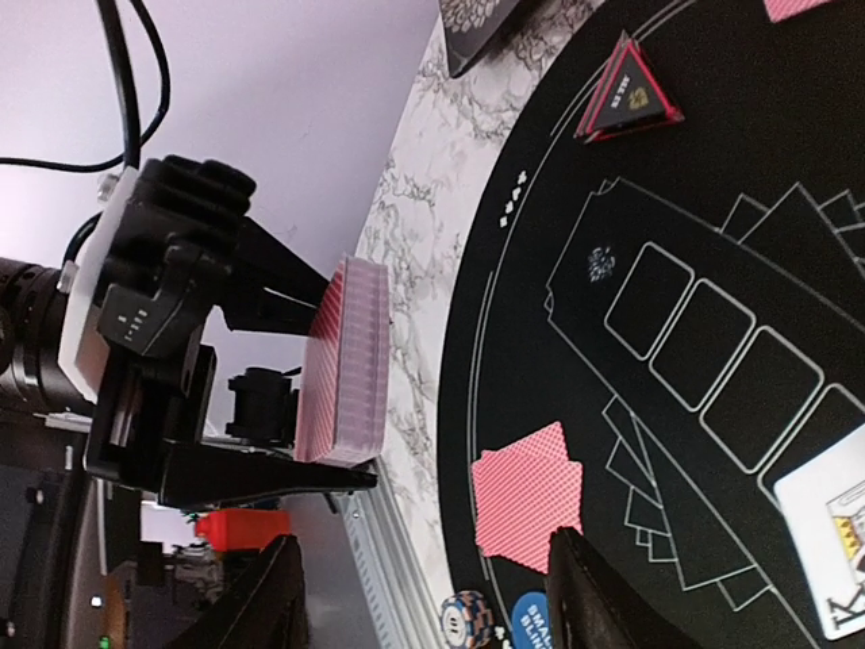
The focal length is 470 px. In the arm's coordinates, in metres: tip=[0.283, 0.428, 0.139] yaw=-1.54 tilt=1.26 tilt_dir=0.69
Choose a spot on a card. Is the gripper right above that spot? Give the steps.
Card: pixel (806, 496)
Where the gripper would land: (707, 509)
Gap right in the image ≈ 0.042 m
Gap up in the image ≈ -0.001 m
Image right, in the arm's axes = (cos(yaw), sin(yaw)) = (cos(-1.54), sin(-1.54)) = (0.031, -1.000)
Image up, in the arm's axes = (-sin(yaw), cos(yaw)) = (1.000, 0.031)
Move = gap right × image right + gap up × image up = 0.042 × (0.031, -1.000) + (-0.001) × (1.000, 0.031) = (0.000, -0.042) m
Goal = tip + move = (0.283, 0.428) + (0.000, -0.042) = (0.283, 0.386) m
Length of the move = √(0.000² + (-0.042)²) = 0.042 m
Lined up (within 0.02 m)? 0.042 ≥ 0.02, so no
